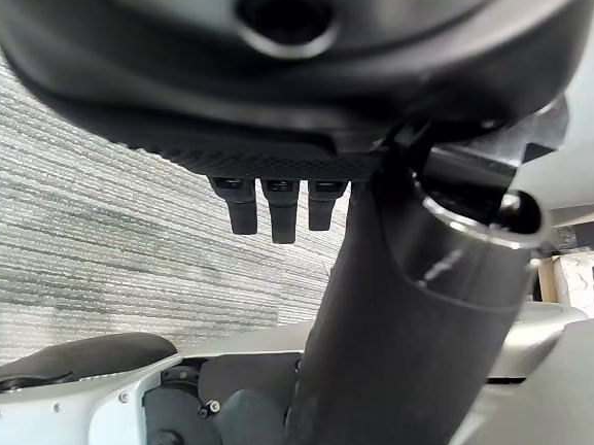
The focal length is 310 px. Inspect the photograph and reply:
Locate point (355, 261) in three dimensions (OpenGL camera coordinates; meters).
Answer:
(0.014, -0.009, -0.071)

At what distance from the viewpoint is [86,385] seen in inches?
5.73

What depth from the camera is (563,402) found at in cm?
8.2

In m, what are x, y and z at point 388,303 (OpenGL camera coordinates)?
(0.020, -0.017, -0.065)

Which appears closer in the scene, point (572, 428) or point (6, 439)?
point (572, 428)

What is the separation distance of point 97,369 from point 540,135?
0.866ft

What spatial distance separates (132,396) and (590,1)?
173 mm

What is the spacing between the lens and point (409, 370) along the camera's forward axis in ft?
0.217

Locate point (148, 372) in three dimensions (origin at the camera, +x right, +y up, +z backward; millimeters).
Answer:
(-62, -63, -134)

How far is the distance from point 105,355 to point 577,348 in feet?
0.876

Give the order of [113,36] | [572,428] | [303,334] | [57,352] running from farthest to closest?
[57,352]
[303,334]
[572,428]
[113,36]

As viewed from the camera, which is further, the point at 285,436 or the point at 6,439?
the point at 6,439

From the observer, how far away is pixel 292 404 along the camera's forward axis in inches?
3.68

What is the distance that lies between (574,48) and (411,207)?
35 millimetres

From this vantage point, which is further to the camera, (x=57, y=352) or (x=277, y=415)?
(x=57, y=352)

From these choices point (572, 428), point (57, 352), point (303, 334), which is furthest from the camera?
point (57, 352)

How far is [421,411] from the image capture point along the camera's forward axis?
6.9cm

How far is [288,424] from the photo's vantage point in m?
0.099

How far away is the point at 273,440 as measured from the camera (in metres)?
0.114

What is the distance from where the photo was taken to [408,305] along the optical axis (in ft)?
0.205

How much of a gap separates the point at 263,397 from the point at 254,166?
9.3cm

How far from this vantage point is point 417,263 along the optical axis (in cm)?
6.0

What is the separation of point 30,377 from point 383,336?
240 mm
